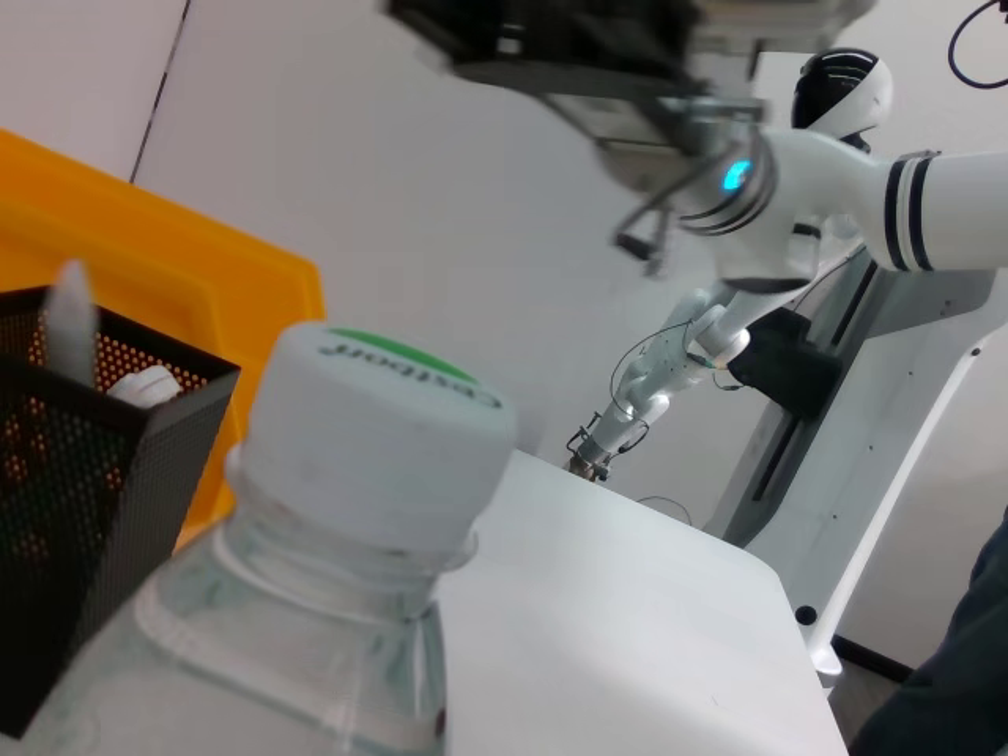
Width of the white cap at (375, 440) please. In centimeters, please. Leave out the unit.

2.9

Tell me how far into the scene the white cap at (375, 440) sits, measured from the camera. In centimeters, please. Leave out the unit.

10.3

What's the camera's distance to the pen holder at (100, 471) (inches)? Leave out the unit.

10.2

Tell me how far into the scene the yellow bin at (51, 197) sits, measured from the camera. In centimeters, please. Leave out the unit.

48.7

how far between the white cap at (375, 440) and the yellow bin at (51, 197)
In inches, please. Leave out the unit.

17.7

